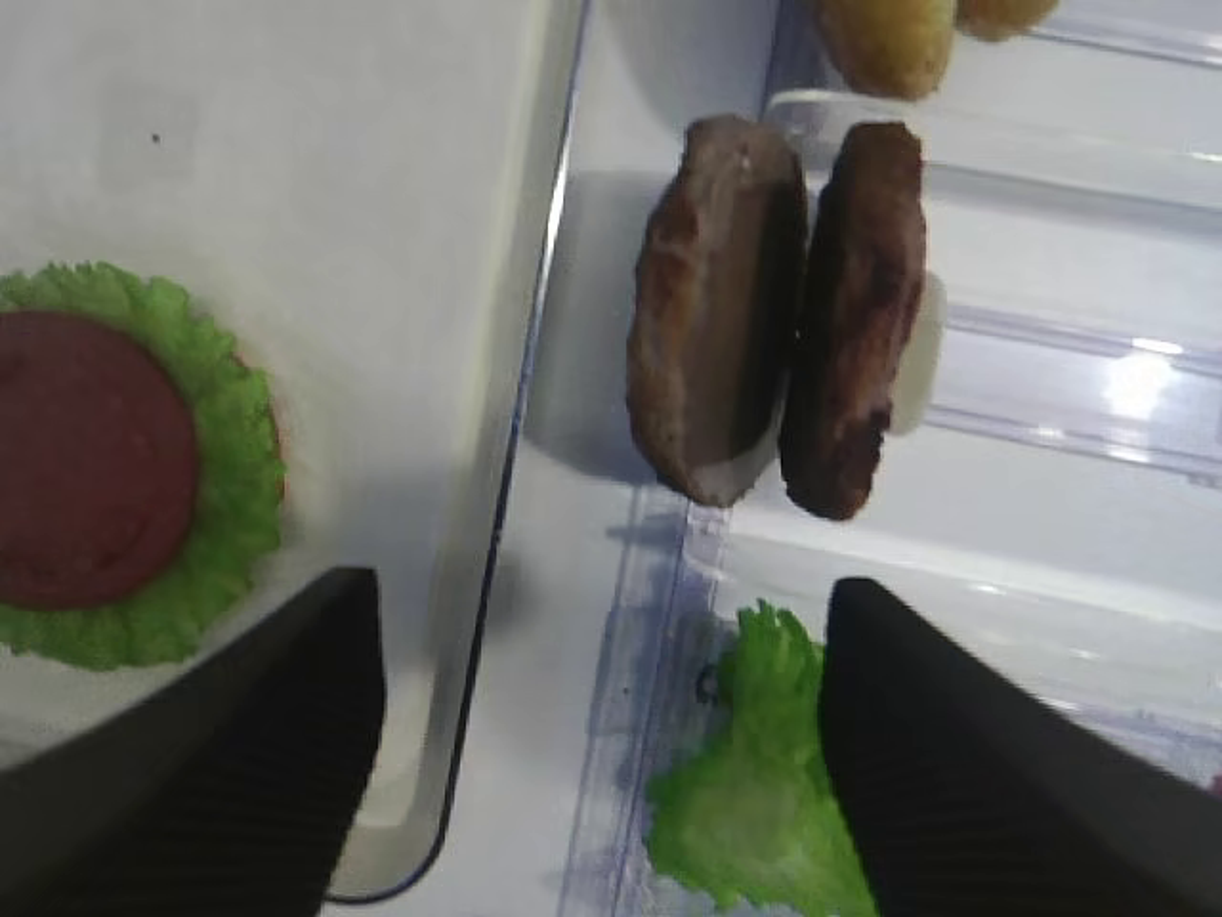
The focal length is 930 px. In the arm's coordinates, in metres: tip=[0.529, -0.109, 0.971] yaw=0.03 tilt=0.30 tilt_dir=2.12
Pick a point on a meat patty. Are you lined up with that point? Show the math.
Meat patty: at (100, 453)
Where the gripper would land: (670, 499)
Offset right in the picture ≈ -0.162 m
Offset up in the picture ≈ 0.002 m
Picture right, in the arm's axes = (cos(yaw), sin(yaw)) = (cos(0.03), sin(0.03)) = (1.000, 0.030)
Picture up, in the arm's axes = (-sin(yaw), cos(yaw)) = (-0.030, 1.000)
Move = offset right * picture right + offset up * picture up = -0.162 * (1.000, 0.030) + 0.002 * (-0.030, 1.000) = (-0.162, -0.003) m
Goal = tip + move = (0.529, -0.109) + (-0.162, -0.003) = (0.367, -0.112) m
Distance to move = sqrt((-0.162)^2 + (-0.003)^2) = 0.162 m
Lined up (within 0.02 m)? 0.162 >= 0.02, so no
